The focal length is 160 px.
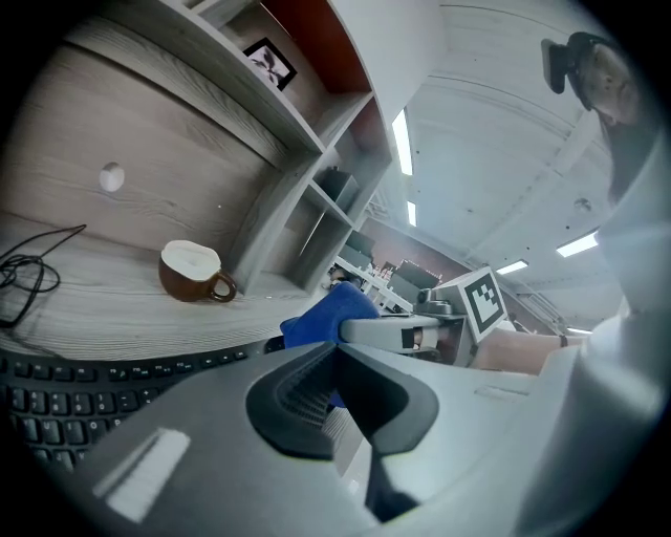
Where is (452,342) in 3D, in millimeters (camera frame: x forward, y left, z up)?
(128, -119, -76)

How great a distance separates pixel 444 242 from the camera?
14.022 ft

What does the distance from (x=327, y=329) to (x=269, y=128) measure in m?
0.387

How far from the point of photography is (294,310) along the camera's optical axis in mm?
385

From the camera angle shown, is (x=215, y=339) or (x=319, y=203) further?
(x=319, y=203)

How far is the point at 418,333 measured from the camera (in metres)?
0.140

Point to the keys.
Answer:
(60,402)

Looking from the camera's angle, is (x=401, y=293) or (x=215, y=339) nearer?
(x=215, y=339)

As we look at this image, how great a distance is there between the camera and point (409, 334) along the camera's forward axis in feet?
0.449

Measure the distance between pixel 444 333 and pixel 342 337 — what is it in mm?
108

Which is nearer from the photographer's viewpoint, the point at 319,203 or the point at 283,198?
the point at 283,198

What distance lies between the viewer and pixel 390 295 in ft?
7.747

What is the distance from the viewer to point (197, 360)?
0.114 meters

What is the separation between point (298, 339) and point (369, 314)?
0.083 meters

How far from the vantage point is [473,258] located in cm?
383.4

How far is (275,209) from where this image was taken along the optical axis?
303mm

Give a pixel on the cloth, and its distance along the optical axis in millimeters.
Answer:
[323,314], 169 millimeters

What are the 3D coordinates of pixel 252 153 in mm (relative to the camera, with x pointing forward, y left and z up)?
(280, 180, 250)

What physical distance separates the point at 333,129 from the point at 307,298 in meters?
0.466
